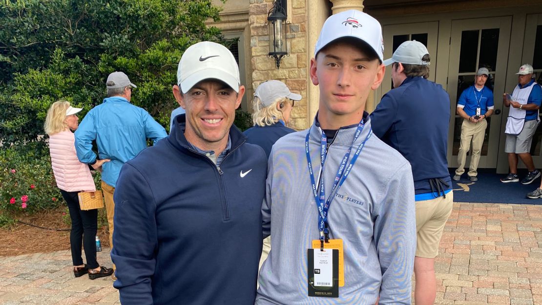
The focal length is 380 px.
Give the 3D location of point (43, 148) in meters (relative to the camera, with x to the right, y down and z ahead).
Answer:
(-4.04, -0.07, 6.77)

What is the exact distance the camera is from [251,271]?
1.58 m

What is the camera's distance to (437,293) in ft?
11.6

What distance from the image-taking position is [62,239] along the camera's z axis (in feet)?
17.6

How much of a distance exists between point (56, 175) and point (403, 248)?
3817 millimetres

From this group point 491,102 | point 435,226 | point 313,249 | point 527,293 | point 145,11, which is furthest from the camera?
point 491,102

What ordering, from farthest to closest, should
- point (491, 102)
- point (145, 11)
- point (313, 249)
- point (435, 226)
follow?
1. point (491, 102)
2. point (145, 11)
3. point (435, 226)
4. point (313, 249)

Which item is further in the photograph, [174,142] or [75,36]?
[75,36]

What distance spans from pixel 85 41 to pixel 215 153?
558 cm

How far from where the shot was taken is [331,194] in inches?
55.4

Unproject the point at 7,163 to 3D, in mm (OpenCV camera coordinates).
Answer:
(-4514, 197, 6547)

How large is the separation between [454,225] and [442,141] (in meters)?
3.13

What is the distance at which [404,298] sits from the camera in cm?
141

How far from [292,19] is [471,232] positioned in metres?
4.09

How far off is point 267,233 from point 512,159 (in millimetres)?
7029

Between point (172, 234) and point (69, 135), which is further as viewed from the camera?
point (69, 135)

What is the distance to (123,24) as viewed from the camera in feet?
20.2

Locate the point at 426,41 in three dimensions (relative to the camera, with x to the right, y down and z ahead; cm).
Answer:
(316, -226, 776)

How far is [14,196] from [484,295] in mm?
6664

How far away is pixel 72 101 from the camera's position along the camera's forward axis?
5992 mm

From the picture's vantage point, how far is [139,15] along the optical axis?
5.98m

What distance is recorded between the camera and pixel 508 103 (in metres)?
7.01

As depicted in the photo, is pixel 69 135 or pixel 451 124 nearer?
pixel 69 135
